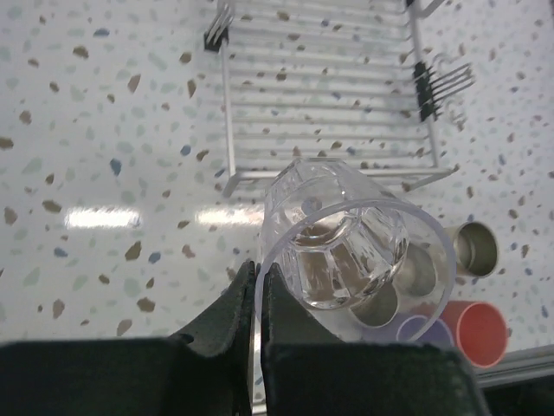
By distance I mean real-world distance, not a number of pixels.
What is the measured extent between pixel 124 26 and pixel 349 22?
349 millimetres

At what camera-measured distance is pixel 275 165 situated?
48.2 centimetres

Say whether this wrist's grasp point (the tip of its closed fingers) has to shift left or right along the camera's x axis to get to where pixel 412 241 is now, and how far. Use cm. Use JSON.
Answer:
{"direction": "right", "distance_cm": 6.6}

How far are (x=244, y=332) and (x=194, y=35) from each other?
1.642ft

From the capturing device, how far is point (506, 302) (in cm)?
55.9

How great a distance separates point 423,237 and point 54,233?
0.41 m

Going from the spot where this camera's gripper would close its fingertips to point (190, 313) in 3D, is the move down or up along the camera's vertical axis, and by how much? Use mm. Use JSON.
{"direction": "down", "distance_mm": 103}

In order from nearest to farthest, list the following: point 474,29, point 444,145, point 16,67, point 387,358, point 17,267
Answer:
1. point 387,358
2. point 17,267
3. point 16,67
4. point 444,145
5. point 474,29

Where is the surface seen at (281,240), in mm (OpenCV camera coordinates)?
(0, 10, 119)

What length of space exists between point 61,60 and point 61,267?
260mm

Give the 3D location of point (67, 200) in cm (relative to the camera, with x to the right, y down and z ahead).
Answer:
(-25.8, -1.2, 40.1)

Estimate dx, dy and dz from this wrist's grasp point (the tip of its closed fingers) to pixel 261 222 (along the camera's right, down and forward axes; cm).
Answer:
(-2.0, -0.9, 31.5)

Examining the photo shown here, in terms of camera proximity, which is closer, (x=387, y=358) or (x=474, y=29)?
(x=387, y=358)

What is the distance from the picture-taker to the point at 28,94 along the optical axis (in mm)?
407

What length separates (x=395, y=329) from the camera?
0.14 m

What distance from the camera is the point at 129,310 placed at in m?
0.40

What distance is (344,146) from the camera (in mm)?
519

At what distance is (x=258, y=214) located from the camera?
0.46 metres

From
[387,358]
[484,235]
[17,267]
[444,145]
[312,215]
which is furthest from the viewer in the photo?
[444,145]

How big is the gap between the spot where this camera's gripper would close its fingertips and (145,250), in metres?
0.31

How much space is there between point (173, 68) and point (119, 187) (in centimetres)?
18.2

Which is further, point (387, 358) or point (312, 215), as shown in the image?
point (312, 215)

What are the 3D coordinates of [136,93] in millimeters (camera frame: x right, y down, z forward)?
(-193, -155, 443)

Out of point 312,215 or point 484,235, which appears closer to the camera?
point 312,215

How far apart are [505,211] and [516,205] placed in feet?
0.10

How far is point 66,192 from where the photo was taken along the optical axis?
1.317 feet

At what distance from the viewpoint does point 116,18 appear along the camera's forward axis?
45.2cm
